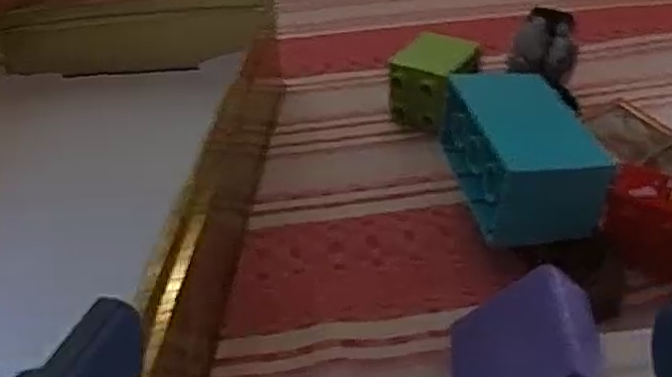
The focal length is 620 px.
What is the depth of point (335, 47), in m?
0.363
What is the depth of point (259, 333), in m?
0.190
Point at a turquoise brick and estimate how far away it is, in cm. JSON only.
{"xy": [533, 177], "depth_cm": 18.4}
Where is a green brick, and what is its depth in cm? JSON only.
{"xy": [422, 68], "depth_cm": 27.2}
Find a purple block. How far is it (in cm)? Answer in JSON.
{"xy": [527, 354], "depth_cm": 14.5}
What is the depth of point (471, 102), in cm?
21.3
